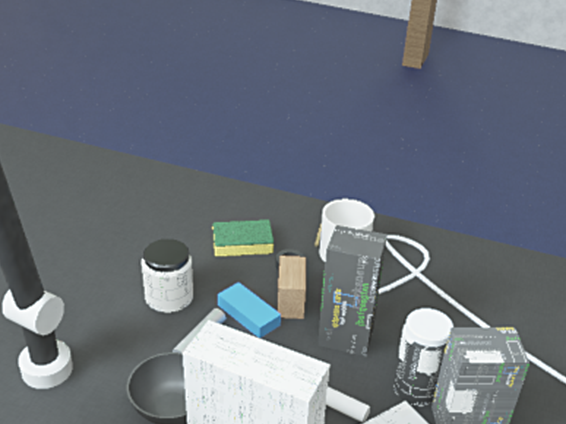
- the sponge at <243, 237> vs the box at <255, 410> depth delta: 0.5 m
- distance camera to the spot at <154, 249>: 1.2 m
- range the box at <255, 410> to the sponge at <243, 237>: 0.5 m
